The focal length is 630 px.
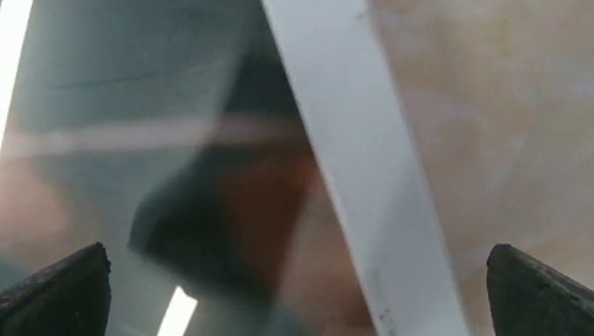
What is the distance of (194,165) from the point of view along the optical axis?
0.530 ft

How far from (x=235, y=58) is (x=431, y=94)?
48mm

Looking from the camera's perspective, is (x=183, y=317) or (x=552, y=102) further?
(x=183, y=317)

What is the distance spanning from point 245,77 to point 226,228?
0.039 metres

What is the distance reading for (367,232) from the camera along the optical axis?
6.08 inches

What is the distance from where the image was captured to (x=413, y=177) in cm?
14.9

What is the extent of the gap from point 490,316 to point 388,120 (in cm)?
5.6

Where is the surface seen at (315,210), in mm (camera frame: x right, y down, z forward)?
(5, 11, 158)

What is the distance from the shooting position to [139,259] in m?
0.171

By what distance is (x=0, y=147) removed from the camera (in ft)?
0.561

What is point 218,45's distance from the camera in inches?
6.04

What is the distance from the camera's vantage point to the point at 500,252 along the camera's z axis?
0.139 meters

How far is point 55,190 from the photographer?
0.172 m

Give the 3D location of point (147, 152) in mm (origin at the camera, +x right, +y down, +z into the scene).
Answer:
(-39, -4, 164)

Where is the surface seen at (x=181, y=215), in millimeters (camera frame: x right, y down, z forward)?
(-30, 12, 165)

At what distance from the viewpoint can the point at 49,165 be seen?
0.160 meters

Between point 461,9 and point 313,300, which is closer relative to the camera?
point 461,9

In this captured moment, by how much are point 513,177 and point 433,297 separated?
3.6 centimetres

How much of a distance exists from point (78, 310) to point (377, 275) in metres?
0.070

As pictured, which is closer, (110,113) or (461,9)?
(461,9)
